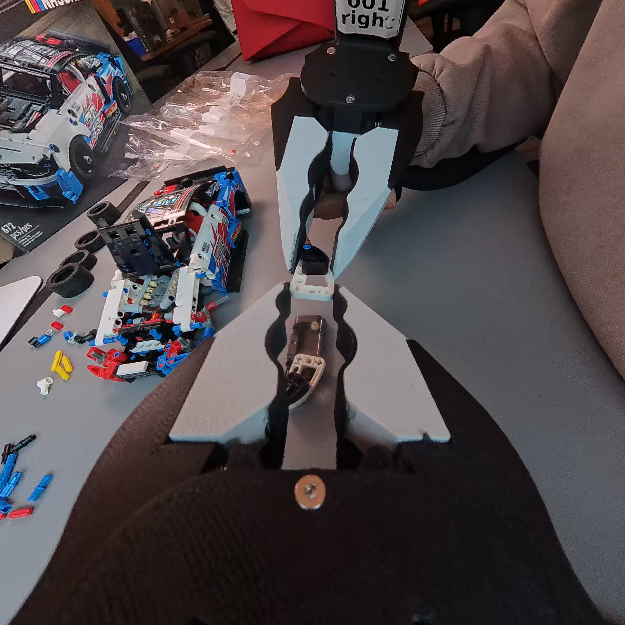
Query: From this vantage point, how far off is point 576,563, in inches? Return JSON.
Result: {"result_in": 4.5}
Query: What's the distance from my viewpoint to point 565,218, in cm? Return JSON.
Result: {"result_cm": 19.2}
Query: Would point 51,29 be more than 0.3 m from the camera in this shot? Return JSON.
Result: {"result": true}
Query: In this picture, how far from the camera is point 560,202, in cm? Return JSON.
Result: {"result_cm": 19.8}
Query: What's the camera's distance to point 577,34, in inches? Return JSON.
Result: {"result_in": 8.5}
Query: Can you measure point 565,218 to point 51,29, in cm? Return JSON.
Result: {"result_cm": 73.6}
